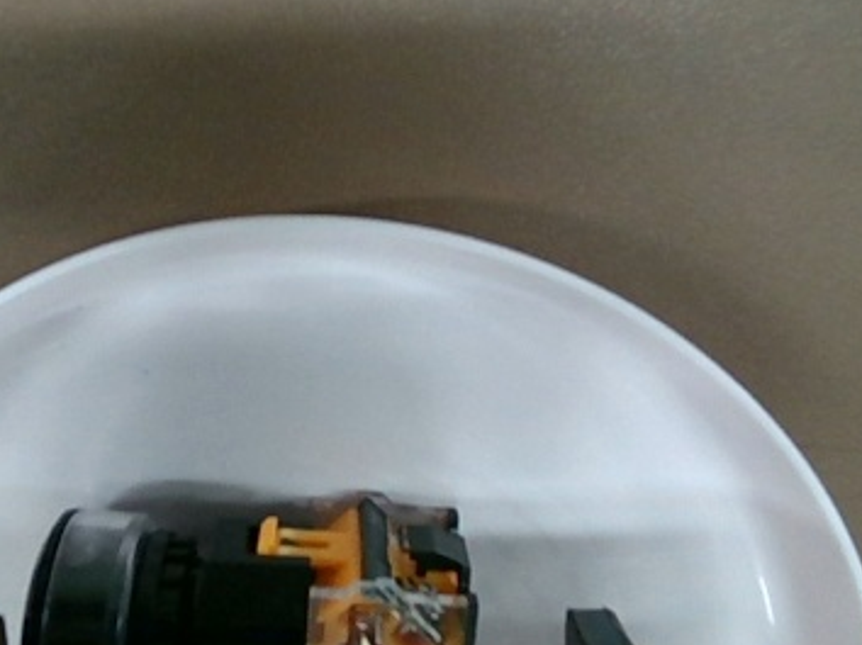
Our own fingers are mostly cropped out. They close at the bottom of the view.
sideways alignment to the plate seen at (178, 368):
left 1.7cm
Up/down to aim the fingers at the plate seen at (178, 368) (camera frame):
up
